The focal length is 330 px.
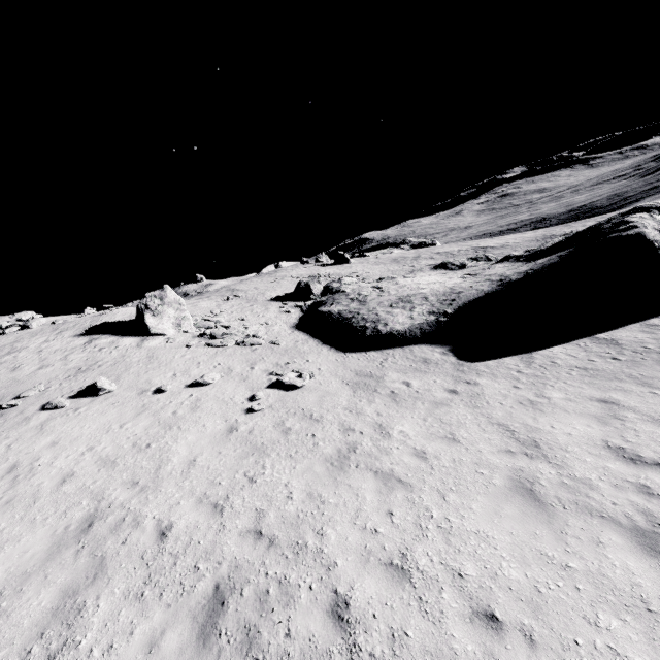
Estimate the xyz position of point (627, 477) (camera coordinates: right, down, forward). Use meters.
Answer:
(5.83, 2.90, 6.46)

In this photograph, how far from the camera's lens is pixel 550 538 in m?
5.39

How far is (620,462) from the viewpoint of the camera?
22.7ft

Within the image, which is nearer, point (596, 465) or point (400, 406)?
point (596, 465)

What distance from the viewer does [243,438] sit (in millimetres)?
10188

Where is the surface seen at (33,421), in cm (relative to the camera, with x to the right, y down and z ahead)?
(-1087, 335, 1210)

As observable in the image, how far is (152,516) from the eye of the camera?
7352mm

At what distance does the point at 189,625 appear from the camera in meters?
4.95

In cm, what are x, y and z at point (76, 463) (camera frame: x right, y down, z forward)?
(-729, 384, 950)

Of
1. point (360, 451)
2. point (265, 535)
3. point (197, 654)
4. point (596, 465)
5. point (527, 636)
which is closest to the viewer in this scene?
point (527, 636)

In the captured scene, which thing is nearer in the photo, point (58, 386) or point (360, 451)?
point (360, 451)

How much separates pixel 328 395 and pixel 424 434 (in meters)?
4.49

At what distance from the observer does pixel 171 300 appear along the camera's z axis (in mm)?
23125

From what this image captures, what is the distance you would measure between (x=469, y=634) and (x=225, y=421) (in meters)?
9.06

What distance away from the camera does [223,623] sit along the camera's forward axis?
16.1 ft

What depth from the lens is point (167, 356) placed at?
1809 centimetres

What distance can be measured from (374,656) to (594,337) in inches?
649

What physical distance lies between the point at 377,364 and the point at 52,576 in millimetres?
12456

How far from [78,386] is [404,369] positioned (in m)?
14.6

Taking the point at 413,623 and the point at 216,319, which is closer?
the point at 413,623

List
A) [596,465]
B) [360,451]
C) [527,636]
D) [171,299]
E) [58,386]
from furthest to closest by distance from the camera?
[171,299] > [58,386] > [360,451] > [596,465] > [527,636]

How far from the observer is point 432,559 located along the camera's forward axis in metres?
5.33

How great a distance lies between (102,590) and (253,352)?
13.4 metres
